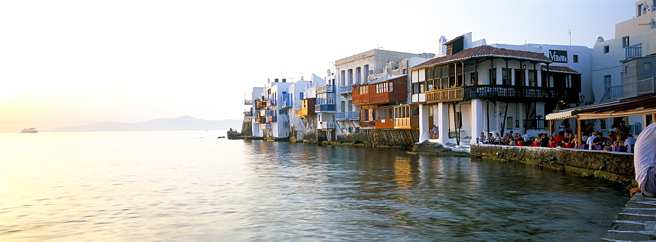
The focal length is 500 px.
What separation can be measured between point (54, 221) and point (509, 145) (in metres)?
24.8

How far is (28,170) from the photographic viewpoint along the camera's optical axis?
3388 centimetres

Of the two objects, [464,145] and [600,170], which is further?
[464,145]

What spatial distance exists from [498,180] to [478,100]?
51.0ft

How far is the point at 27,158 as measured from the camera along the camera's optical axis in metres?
49.3

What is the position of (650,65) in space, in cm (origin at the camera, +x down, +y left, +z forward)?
(-335, -1939, 2988)

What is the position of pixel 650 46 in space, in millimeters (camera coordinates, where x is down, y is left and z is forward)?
(-4510, -19446, 29953)

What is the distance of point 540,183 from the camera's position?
1922 cm

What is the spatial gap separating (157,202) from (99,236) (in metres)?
5.24

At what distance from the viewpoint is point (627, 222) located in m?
7.94

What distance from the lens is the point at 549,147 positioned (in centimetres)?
2533

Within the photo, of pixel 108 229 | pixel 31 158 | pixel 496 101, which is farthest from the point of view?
pixel 31 158

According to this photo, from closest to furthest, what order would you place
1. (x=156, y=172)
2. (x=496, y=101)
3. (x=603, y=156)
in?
(x=603, y=156), (x=156, y=172), (x=496, y=101)

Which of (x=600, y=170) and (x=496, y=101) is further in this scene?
(x=496, y=101)

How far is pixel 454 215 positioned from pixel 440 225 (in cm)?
133

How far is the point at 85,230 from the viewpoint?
12.5m

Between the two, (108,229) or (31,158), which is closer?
(108,229)

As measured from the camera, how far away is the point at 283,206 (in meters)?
15.4

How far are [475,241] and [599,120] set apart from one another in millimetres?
32069

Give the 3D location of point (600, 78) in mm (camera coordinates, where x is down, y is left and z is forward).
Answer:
(-3472, -22193, 40438)

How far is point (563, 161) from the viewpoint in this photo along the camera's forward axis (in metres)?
23.3

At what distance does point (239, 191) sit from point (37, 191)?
926 centimetres

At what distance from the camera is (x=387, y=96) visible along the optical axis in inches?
1919
